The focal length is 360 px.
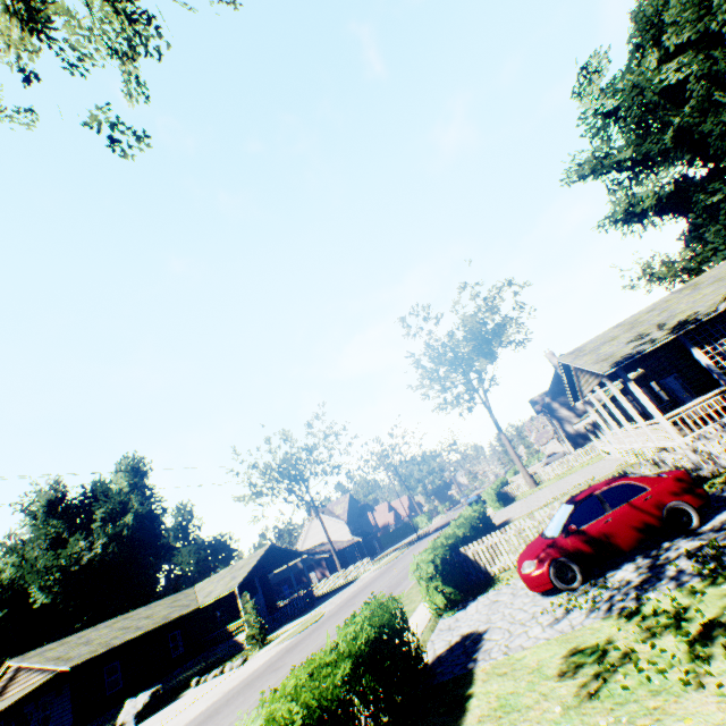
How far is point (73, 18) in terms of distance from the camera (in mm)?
11984

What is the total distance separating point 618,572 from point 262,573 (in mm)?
33288

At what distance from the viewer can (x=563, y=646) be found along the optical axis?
6.66 metres

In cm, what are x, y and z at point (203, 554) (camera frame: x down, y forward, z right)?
(3729, 7081, -3109)

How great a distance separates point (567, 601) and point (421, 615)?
251 inches

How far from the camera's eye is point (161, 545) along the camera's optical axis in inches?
2479

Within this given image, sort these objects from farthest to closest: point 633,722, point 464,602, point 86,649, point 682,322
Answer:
point 86,649, point 682,322, point 464,602, point 633,722

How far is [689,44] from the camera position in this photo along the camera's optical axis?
112ft

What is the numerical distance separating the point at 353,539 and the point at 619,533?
188 feet

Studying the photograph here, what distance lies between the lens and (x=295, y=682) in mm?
5832

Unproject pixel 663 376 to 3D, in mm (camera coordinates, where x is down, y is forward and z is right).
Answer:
(740, 20594, 17022)

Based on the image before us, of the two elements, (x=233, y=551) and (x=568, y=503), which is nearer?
(x=568, y=503)

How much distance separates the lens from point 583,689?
5.31 m

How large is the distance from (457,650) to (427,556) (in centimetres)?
399

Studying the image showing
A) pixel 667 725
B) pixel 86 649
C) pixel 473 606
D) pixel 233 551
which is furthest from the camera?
pixel 233 551

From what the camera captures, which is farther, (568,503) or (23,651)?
(23,651)

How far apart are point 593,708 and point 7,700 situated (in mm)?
35768

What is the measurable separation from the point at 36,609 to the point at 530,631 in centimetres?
5552

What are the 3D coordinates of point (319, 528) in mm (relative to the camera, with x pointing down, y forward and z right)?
(28645, 63000, -7580)

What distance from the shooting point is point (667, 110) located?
1400 inches

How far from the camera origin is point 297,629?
24594 mm

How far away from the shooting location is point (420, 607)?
45.7 feet

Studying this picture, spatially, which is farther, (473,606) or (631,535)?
(473,606)
